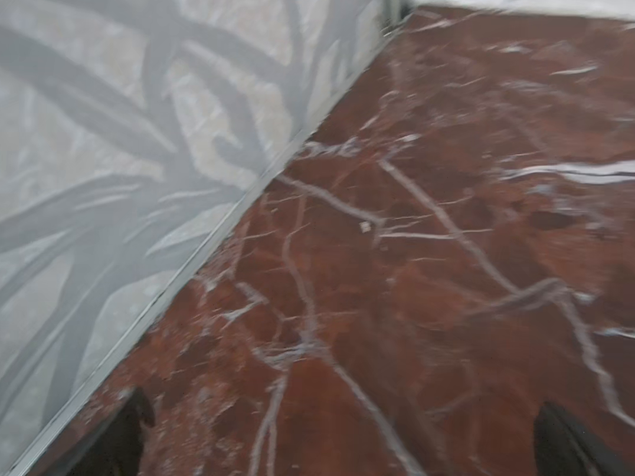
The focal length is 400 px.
- Estimate the camera's range to the spot at pixel x=476, y=181.
(A) 28.1cm
(B) 54.8cm
- A
- Estimate the camera's range to the spot at pixel x=307, y=100.
(A) 65.0cm
(B) 98.7cm
(C) 150.0cm
(D) 42.8cm
- D
- Estimate the camera's range to the spot at pixel x=290, y=444.
(A) 46.7cm
(B) 22.1cm
- B
- Estimate the camera's range to the spot at pixel x=477, y=458.
(A) 31.5cm
(B) 19.4cm
(C) 51.1cm
- B
